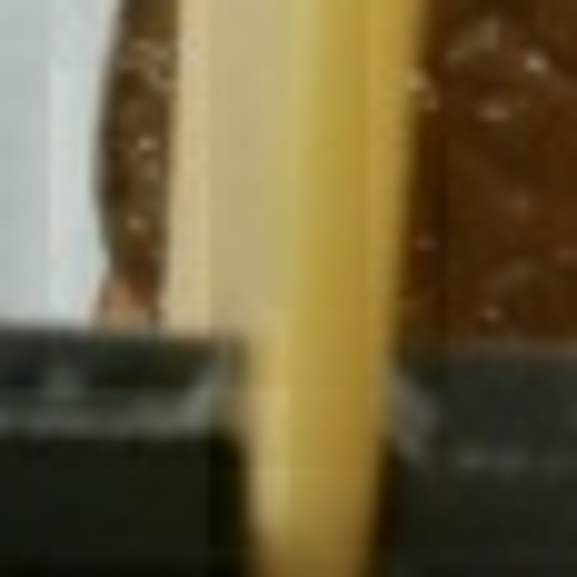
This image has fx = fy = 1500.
What distance separates the patty at [572, 14] from the spot at pixel [482, 283] in millimeters? A rough figure will do.
21 millimetres.
How far does the patty at [572, 14] lie from the point of view of this shot in millimeters? A rough figure will do.
110 millimetres.
Guess how far the spot at pixel [482, 283] is from the lens. In millimeters, please. A rough figure will do.
116 millimetres.
